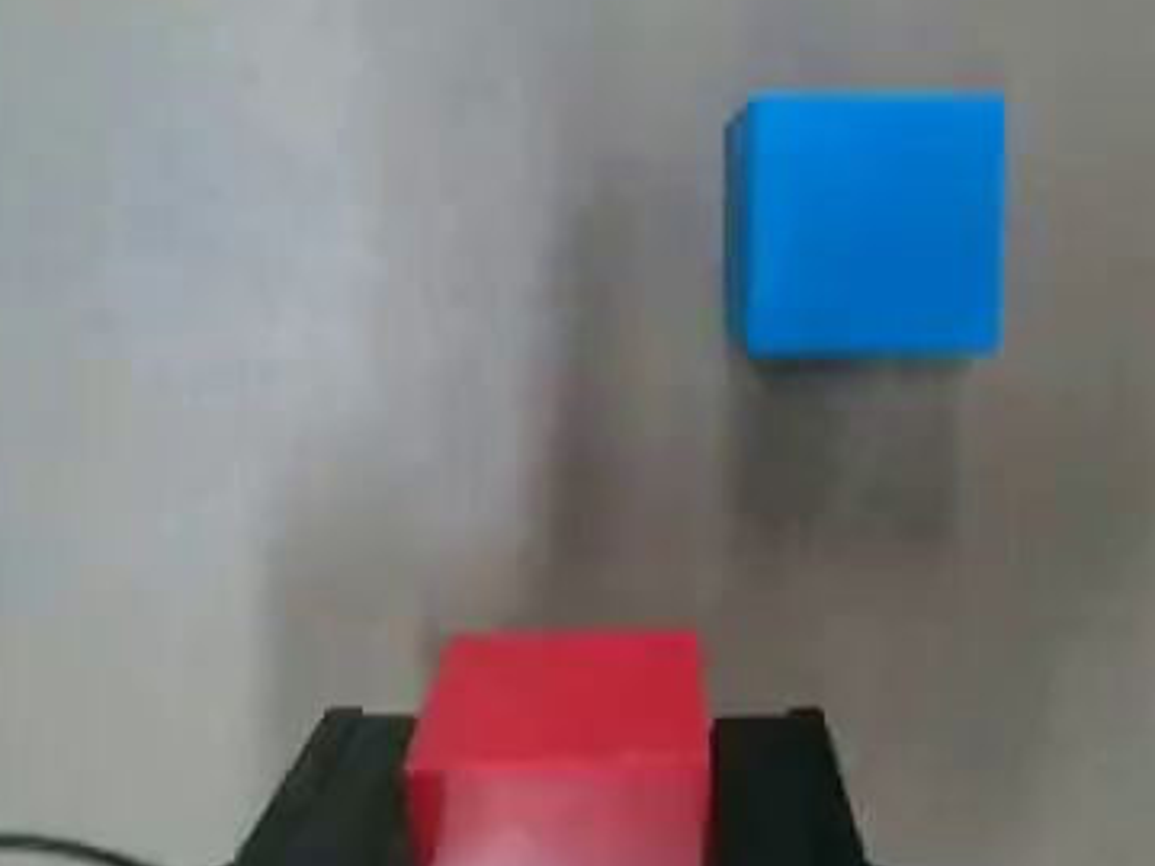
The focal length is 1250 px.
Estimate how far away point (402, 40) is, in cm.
19.3
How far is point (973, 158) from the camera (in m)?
0.167
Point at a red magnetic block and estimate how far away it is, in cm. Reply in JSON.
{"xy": [556, 774], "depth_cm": 12.7}
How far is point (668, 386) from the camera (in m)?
0.201
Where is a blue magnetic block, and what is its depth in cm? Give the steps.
Position in the image: (861, 200)
Edge pixels: (864, 97), (864, 357)
Size in the image = 357 - 97 = 260 px
Real size ~ 3.5 cm
Depth = focal length * real size / size in the image = 1250 * 3.5 / 260 = 16.8 cm
